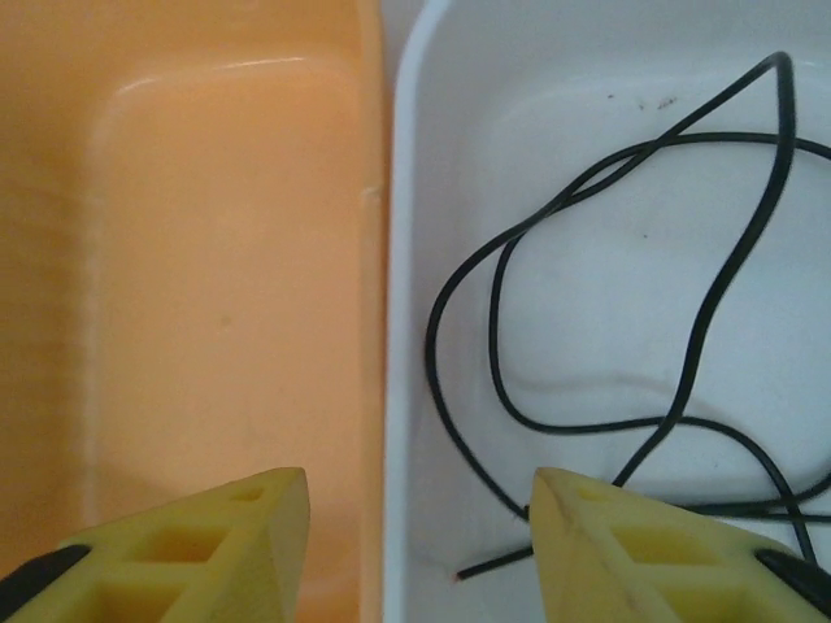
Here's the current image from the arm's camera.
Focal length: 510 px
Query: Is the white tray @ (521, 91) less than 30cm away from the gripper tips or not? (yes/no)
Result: yes
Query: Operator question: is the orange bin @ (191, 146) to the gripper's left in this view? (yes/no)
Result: yes
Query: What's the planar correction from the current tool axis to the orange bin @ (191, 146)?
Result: 9.6cm left, 3.9cm up
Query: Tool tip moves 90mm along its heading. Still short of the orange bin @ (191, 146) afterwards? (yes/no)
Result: yes
